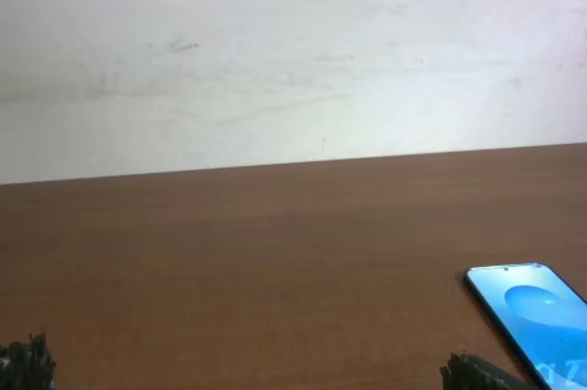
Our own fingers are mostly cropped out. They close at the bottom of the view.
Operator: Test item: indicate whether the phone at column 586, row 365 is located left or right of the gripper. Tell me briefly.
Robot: From what I can see, right.
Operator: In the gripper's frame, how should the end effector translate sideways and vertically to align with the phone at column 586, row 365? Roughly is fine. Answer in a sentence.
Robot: You'd move 224 mm to the right and 140 mm down.
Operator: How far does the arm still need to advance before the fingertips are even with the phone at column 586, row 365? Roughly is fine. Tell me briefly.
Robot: 144 mm ahead.
